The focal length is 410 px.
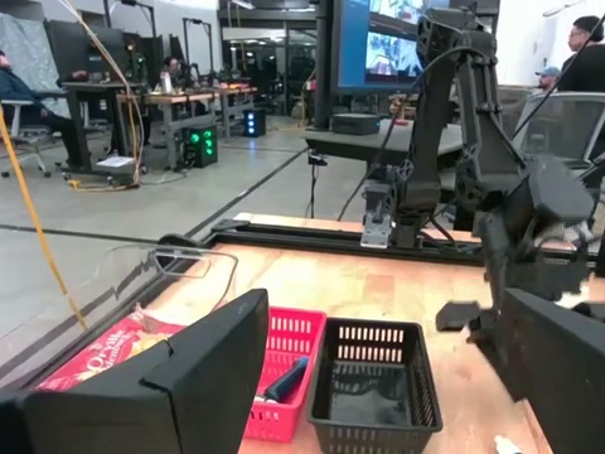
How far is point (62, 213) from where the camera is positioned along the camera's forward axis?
10.990ft

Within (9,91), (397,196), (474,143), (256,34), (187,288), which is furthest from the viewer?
(256,34)

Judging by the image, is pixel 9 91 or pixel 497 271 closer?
pixel 497 271

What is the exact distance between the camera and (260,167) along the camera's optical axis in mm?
4652

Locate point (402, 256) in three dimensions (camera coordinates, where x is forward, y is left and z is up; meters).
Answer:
(0.734, -0.185, -0.054)

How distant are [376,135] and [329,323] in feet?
2.81

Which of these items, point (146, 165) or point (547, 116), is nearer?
point (547, 116)

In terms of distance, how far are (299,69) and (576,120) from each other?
4370 millimetres

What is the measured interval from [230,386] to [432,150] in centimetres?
62.5

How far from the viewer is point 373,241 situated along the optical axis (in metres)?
0.77

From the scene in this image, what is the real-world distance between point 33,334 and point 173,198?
3339 mm

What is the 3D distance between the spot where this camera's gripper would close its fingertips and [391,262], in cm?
63.4

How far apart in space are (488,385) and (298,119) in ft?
17.81

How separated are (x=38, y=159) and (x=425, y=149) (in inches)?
205.24

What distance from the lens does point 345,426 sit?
32.4 cm

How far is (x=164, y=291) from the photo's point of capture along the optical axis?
64.1 cm

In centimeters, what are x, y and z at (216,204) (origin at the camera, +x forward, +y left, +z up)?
(351.0, 71.0, 18.3)

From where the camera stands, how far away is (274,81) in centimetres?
545.1

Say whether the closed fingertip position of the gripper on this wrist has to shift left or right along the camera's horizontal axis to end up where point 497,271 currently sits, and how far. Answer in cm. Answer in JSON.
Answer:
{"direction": "right", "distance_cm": 18.8}

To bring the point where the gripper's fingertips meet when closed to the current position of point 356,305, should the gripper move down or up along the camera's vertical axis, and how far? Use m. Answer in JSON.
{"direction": "down", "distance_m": 0.096}

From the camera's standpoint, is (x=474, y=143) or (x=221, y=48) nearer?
(x=474, y=143)

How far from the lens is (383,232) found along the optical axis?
0.79 m

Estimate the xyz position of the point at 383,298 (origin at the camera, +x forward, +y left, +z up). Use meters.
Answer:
(0.612, -0.125, -0.109)

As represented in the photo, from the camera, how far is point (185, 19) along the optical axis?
16.462 ft

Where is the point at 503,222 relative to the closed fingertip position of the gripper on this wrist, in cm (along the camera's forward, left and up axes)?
(32.3, -20.1, 2.5)

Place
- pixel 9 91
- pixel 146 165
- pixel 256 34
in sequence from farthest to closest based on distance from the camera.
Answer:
1. pixel 256 34
2. pixel 146 165
3. pixel 9 91

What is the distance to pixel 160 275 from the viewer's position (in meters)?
0.66
